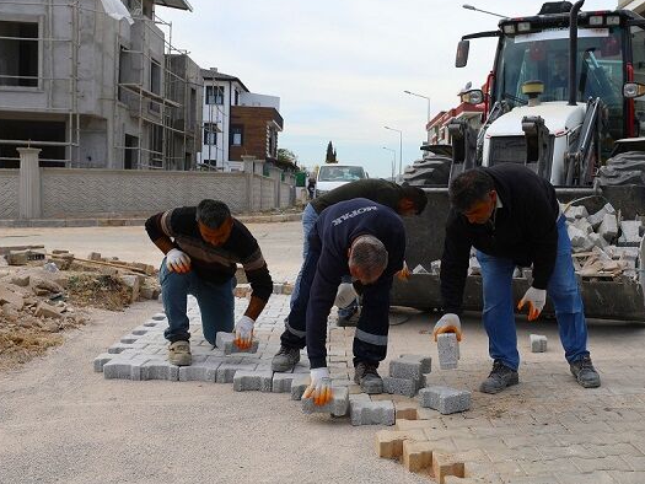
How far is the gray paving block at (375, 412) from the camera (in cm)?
405.1
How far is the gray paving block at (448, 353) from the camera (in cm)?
454.7
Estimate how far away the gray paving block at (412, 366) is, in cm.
462.5
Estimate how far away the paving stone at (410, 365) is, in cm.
475.8
